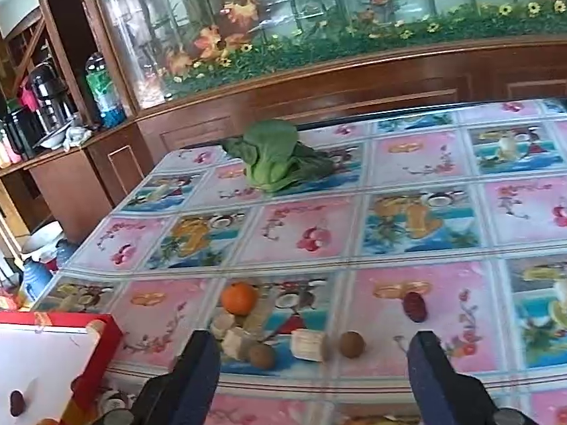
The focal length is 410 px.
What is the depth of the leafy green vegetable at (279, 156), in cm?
58.4
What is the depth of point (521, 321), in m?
0.302
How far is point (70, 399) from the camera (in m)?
0.304
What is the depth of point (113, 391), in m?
0.343
